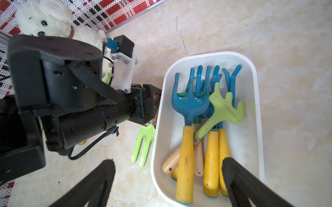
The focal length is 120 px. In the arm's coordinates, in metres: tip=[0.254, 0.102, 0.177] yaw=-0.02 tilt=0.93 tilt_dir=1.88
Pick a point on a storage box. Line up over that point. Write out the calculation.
Storage box: at (258, 107)
Where the gripper would land: (192, 162)
Gap right in the picture ≈ 0.101 m
Gap up in the picture ≈ 0.069 m
Picture right, in the arm's axes = (cos(yaw), sin(yaw)) = (cos(-0.02), sin(-0.02)) = (1.000, -0.020)
Picture up, in the arm's axes = (-sin(yaw), cos(yaw)) = (0.020, 1.000)
Move = gap right · picture right + gap up · picture up = 0.101 · (1.000, -0.020) + 0.069 · (0.020, 1.000) = (0.102, 0.067) m
New position = tip + move = (0.254, 0.102) + (0.102, 0.067) = (0.356, 0.169) m
Distance to move = √(0.102² + 0.067²) = 0.122 m
Lined up already (within 0.02 m)? 0.122 ≥ 0.02, so no
